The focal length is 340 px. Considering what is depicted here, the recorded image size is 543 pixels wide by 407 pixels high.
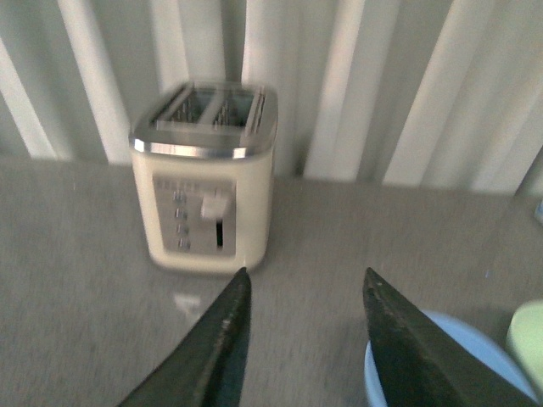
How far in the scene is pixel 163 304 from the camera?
1.316ft

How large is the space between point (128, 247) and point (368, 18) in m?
0.479

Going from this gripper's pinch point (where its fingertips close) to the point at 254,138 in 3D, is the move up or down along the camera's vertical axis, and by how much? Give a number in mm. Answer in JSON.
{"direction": "up", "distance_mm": 95}

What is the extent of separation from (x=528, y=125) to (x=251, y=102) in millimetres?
473

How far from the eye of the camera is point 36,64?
1.894ft

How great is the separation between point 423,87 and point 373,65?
0.091 m

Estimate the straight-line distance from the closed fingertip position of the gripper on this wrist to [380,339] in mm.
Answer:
28

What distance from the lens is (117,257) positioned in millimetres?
466

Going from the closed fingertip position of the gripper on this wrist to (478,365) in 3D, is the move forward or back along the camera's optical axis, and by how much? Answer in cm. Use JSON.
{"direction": "back", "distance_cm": 3.8}

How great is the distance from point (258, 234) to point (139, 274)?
0.567 ft

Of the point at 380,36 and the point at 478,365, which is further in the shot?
the point at 380,36

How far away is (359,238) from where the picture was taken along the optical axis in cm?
52.7

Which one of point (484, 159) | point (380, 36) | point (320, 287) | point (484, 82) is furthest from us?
point (484, 159)

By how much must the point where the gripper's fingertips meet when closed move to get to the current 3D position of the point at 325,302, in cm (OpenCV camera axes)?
(5.8, 9.4, 31.3)

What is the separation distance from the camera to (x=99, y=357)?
1.118 ft

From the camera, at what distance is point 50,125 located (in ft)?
2.076

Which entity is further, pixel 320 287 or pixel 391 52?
pixel 391 52

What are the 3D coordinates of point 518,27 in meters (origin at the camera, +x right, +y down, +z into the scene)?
(0.371, -0.271, 0.503)

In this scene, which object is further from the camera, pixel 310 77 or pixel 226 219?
pixel 310 77

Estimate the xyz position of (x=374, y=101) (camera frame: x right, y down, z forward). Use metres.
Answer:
(0.173, -0.180, 0.566)

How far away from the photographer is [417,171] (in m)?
0.644

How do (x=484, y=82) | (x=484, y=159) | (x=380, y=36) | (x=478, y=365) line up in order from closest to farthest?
(x=478, y=365), (x=380, y=36), (x=484, y=82), (x=484, y=159)

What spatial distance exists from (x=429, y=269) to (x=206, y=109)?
14.98 inches

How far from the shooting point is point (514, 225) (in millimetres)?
577

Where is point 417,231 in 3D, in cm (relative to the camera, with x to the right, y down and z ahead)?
(23.7, 3.7, 55.0)

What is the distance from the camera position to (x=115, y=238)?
50.2 cm

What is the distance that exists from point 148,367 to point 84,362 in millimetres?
65
